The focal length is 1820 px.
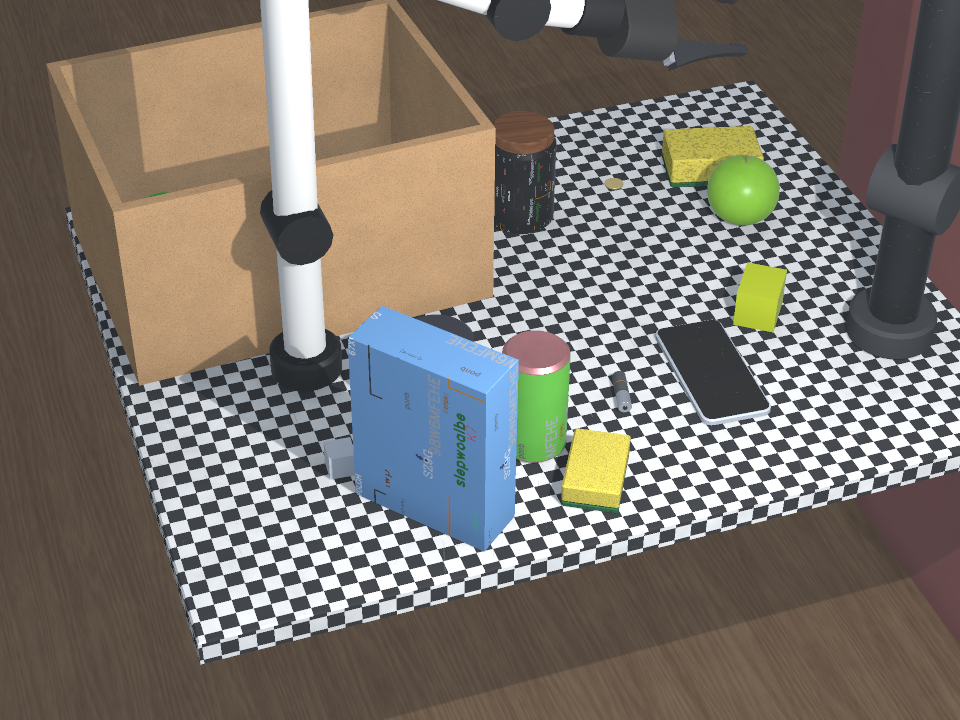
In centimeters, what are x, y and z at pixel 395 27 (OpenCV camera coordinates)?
(-9.6, -37.8, 206.4)

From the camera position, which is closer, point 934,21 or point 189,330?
point 934,21

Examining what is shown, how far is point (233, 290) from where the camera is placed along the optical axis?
73.41 inches

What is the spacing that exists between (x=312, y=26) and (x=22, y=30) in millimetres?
1888

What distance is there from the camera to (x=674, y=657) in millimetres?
2465

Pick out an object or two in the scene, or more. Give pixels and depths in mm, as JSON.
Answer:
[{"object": "box", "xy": [434, 426], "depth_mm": 1647}, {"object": "jar", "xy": [524, 172], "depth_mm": 2040}]

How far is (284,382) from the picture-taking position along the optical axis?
6.171ft

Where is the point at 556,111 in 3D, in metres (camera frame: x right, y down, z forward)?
(0.148, -0.482, 3.526)

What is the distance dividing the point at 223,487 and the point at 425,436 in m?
0.24

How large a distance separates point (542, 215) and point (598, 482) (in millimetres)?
448

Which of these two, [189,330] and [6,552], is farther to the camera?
[6,552]

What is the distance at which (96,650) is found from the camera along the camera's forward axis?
2.47 metres

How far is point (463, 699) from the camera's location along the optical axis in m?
2.41

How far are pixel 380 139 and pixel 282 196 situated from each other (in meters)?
0.45

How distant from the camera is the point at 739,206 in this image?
2072 millimetres

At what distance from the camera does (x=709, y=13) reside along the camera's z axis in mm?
3827

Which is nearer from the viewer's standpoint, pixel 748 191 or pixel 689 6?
pixel 748 191

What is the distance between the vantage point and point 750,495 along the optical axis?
1771mm
